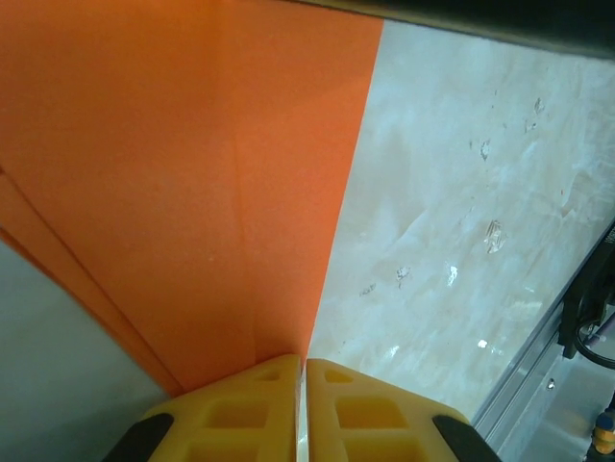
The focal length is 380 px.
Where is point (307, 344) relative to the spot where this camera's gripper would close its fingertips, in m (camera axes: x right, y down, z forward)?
(0.001, -0.006, 0.003)

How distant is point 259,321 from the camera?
8.5 cm

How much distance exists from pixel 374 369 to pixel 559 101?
0.480 ft

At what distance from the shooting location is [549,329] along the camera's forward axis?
0.269 meters

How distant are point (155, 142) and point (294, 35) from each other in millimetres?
34

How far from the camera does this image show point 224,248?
74 mm

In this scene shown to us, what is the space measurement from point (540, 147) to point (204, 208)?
0.162 metres

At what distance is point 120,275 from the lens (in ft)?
0.203

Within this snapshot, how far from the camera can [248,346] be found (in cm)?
8.4

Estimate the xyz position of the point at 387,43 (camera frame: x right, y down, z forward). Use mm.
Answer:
(20, -45, 88)

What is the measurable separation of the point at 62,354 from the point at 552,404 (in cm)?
41.2

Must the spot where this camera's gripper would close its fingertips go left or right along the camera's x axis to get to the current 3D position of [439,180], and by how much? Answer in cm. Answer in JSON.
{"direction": "right", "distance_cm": 4.3}

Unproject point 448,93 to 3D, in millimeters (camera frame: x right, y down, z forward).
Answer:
(43, -41, 110)

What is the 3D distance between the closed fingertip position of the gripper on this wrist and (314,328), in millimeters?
11

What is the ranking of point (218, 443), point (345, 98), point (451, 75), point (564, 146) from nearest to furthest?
1. point (218, 443)
2. point (345, 98)
3. point (451, 75)
4. point (564, 146)

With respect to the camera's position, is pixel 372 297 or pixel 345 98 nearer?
pixel 345 98

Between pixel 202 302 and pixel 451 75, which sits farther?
pixel 451 75

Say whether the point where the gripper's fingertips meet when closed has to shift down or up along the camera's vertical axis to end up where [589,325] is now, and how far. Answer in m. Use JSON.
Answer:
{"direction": "down", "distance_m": 0.035}

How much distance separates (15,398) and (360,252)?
7.7 cm

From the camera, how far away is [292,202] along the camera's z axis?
8.2cm

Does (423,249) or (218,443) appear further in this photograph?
(423,249)

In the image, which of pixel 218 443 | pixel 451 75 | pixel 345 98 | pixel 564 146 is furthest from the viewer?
pixel 564 146

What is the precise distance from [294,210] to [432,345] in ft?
0.309

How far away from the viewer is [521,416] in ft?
0.899

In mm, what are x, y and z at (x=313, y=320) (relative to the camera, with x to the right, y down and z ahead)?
(3, 22, 96)

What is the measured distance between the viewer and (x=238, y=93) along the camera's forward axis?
0.067 m

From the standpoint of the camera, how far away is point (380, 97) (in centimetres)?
9.1
